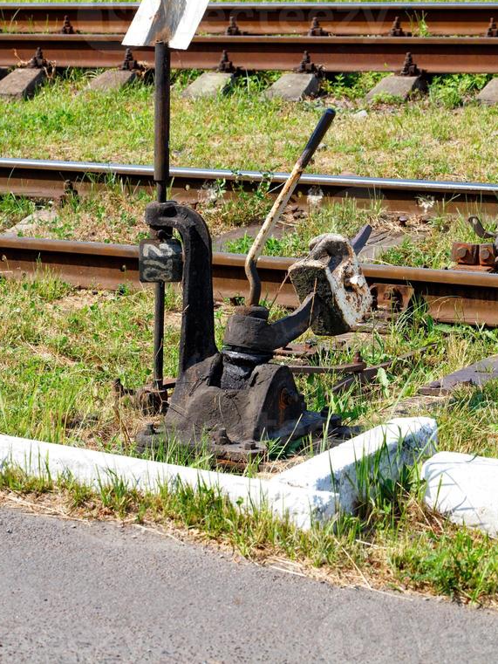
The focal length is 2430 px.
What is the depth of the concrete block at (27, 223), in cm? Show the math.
Opposite edges: (3, 234), (56, 210)
True size ≈ 35.0 cm
Size in the image = sqrt((56 - 3)^2 + (234 - 210)^2) = 58 px
Depth = focal length * true size / size in the image = 2430 * 35.0 / 58 = 1466.4 cm
